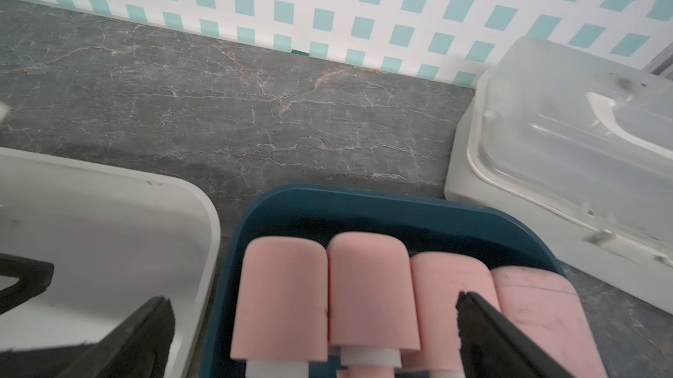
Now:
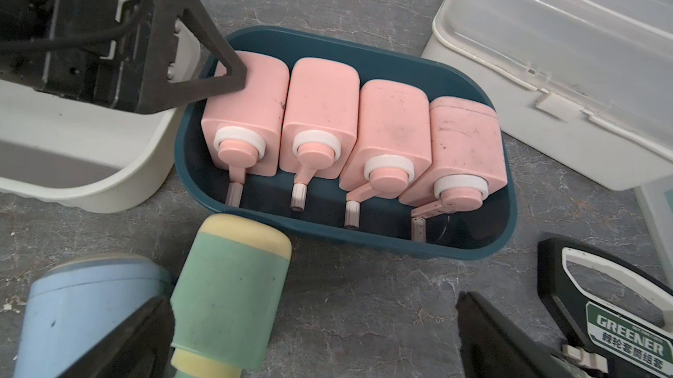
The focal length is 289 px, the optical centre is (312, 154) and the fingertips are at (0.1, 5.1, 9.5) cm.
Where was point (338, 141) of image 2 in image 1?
[399, 354]
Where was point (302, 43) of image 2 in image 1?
[332, 198]
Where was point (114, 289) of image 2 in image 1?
out of view
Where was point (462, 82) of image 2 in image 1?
[517, 231]
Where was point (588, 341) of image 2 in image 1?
out of view
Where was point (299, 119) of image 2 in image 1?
[351, 336]
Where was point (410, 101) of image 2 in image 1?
[474, 284]
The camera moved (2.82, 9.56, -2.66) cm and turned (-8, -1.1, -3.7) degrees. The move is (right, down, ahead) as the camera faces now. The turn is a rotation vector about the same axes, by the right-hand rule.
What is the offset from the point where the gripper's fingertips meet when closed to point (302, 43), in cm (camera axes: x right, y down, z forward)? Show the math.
In image 1: (332, 198)
Lens distortion: small, but non-square pixels can throw off triangulation
Estimated depth ≈ 26.4 cm
Right of the camera ≈ -0.8 cm
Down from the camera ≈ -9.5 cm
Offset = (right, down, depth) - fingertips = (-0.8, -9.5, 26.4) - (0.1, 5.1, 9.5) = (-0.9, -14.6, 16.9) cm
Would the fingertips close on that exact spot? no
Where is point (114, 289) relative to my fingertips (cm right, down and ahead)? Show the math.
In image 1: out of view, so can't triangulate
Estimated depth ≈ 13.4 cm
Right of the camera ≈ -9.2 cm
Down from the camera ≈ 5.9 cm
Offset = (right, down, depth) - fingertips = (-9.2, 5.9, 13.4) - (0.1, 5.1, 9.5) = (-9.3, 0.8, 3.9) cm
Would the fingertips close on that exact spot? no
